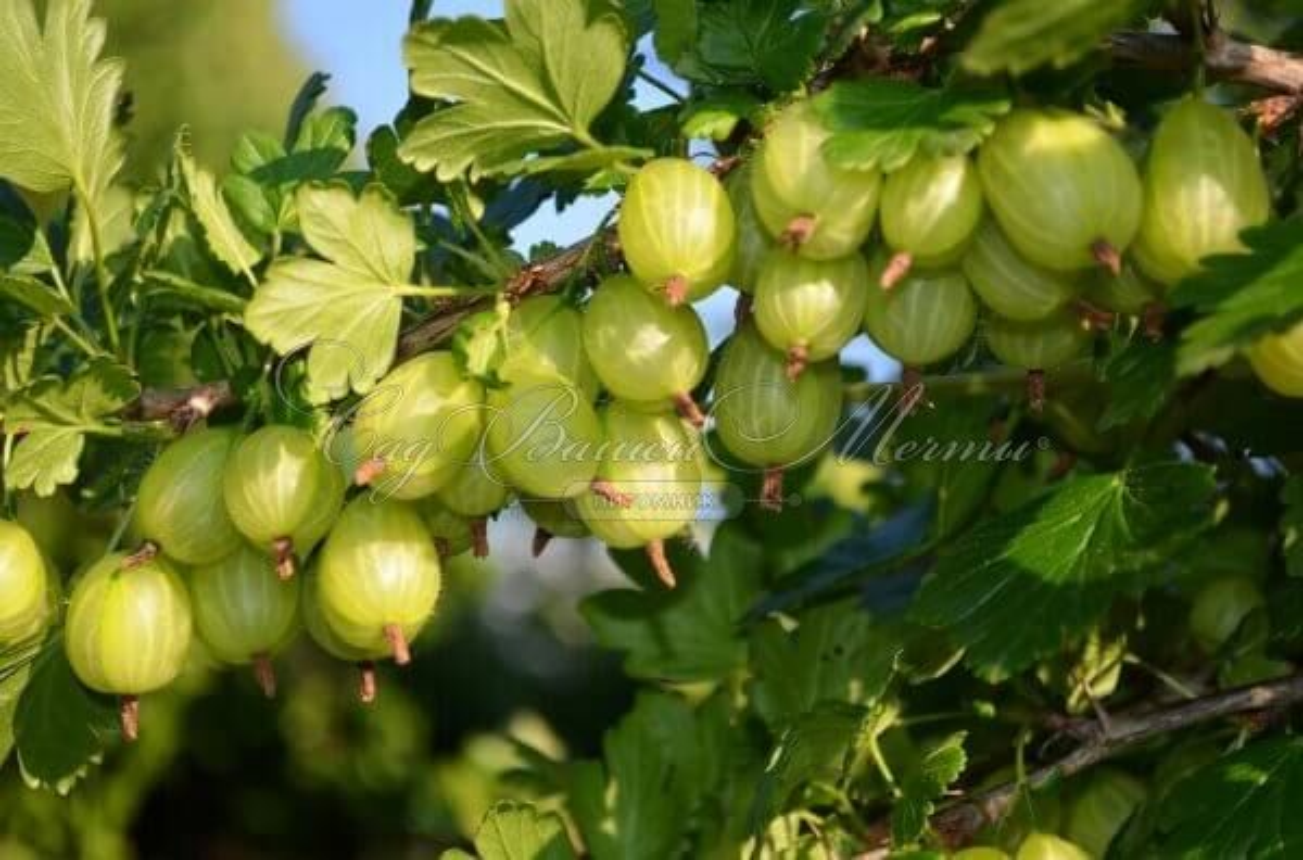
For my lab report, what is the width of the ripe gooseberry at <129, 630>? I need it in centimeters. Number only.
1.9
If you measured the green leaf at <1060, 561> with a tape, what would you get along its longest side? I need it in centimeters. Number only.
4.8
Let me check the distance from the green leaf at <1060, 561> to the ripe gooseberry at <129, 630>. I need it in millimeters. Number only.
142
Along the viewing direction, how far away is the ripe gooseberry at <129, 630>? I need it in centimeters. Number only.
39.5
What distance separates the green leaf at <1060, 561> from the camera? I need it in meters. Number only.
0.384
